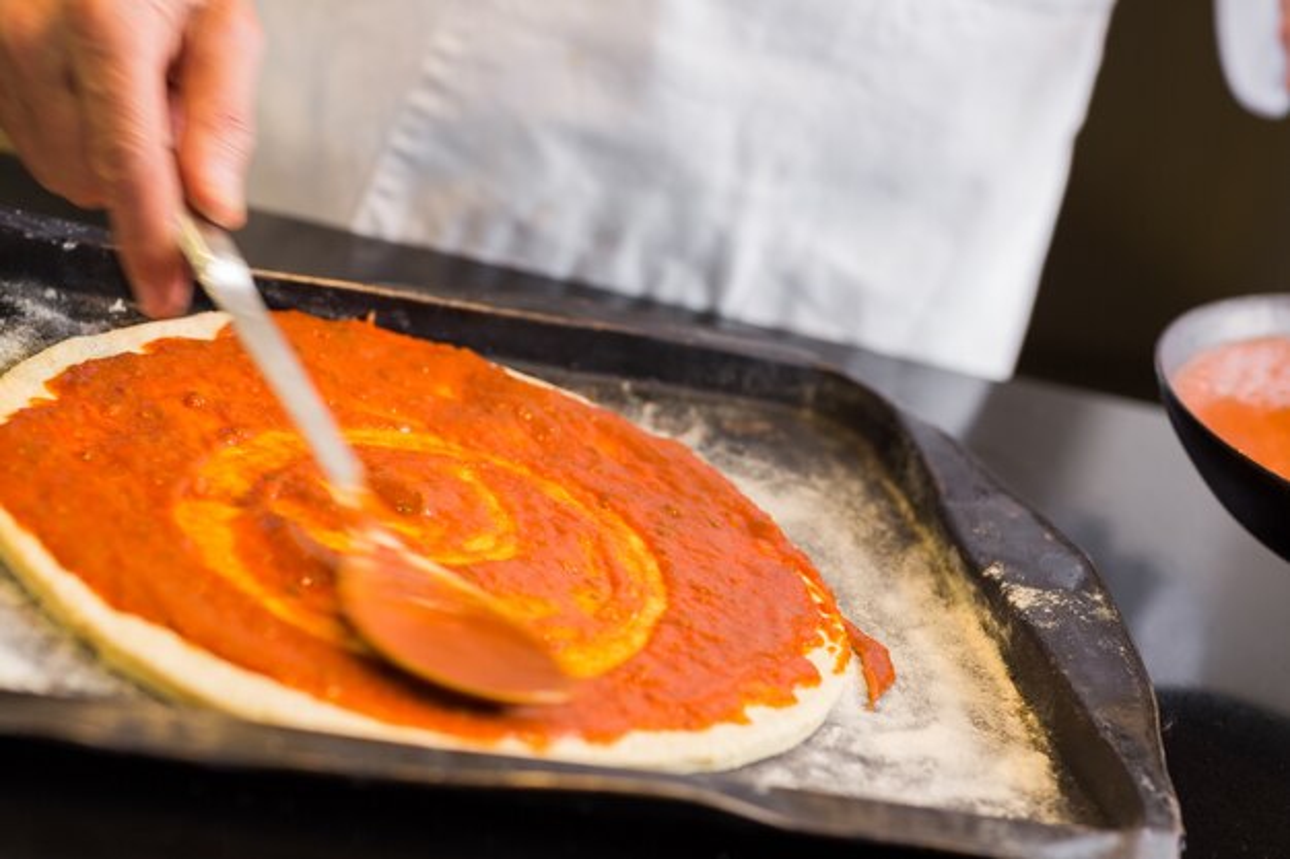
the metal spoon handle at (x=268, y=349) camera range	833 millimeters
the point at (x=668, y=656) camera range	846 millimeters
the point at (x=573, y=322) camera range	1051 millimeters
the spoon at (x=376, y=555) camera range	833 millimeters
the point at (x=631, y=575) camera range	887 millimeters
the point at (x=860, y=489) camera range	1024 millimeters
